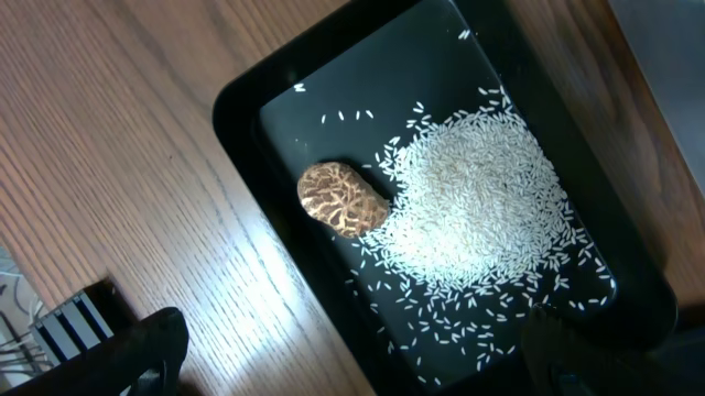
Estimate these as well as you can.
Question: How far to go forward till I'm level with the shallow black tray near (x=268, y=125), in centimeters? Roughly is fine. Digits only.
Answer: 19

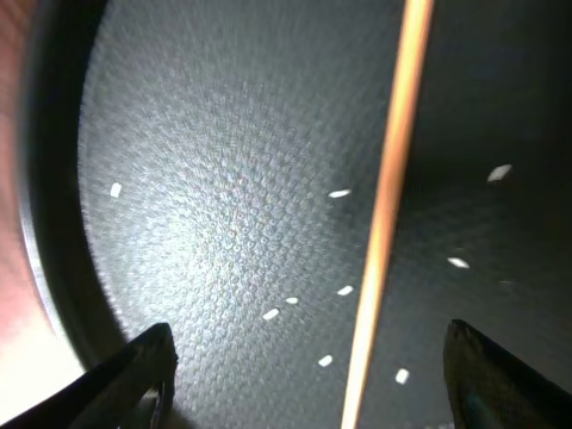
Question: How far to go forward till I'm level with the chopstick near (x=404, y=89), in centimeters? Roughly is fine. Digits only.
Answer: 8

